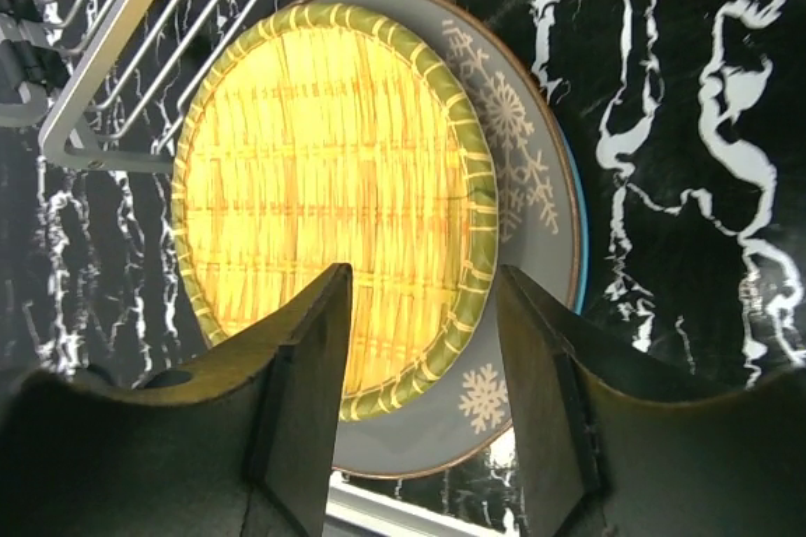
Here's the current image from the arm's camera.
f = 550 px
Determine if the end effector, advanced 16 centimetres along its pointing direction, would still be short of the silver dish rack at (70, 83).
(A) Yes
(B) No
B
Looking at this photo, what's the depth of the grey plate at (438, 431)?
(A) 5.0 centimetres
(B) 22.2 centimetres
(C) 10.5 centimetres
B
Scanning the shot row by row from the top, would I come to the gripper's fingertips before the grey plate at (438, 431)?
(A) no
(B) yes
B
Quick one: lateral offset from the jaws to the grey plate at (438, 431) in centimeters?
0.5 centimetres to the right
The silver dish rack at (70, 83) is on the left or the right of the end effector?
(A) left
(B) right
A
